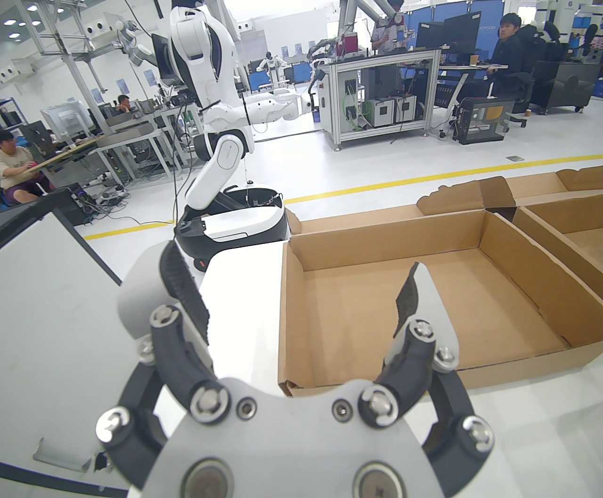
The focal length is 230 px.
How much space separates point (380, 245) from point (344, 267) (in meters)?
0.07

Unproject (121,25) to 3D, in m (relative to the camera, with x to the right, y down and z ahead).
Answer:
(-2.096, -2.755, 2.418)

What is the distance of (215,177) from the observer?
4.190ft

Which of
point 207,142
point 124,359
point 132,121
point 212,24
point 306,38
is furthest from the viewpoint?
point 306,38

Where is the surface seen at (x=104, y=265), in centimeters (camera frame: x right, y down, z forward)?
(-42.0, 3.0, 48.0)

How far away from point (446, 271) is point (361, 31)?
405.6cm

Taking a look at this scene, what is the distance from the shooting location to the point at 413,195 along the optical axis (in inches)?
73.44

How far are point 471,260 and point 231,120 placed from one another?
40.04 inches

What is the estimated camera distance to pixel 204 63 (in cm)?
86.1

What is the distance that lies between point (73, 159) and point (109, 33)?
174.4cm

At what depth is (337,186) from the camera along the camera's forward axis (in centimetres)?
218.7

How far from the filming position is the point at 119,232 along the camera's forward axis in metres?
2.30

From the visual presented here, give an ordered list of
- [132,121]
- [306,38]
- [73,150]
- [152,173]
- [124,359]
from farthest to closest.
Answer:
[306,38] → [152,173] → [132,121] → [73,150] → [124,359]

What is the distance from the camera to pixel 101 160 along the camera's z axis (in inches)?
125.50

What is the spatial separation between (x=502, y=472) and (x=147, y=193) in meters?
3.61

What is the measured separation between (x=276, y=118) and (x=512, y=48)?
319.4 cm

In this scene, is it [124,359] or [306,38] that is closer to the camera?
[124,359]

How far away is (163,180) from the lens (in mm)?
3164

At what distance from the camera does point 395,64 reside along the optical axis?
279.1cm

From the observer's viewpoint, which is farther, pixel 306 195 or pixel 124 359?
pixel 306 195

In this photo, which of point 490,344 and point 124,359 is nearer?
point 490,344

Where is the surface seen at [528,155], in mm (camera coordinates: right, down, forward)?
(2345, -963, 2058)

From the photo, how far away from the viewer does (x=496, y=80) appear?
91.52 inches
